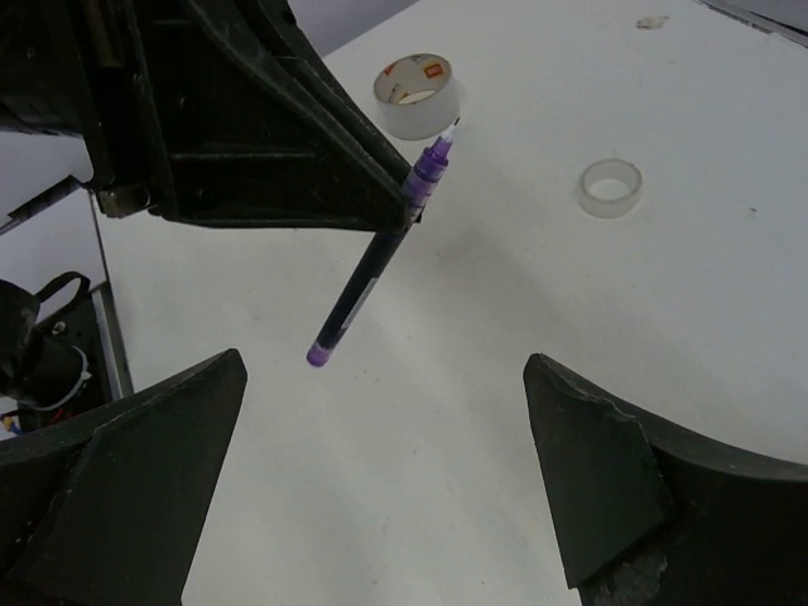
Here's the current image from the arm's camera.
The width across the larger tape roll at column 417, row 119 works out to 8.2 cm.
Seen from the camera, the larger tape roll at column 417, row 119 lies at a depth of 50.5 cm.
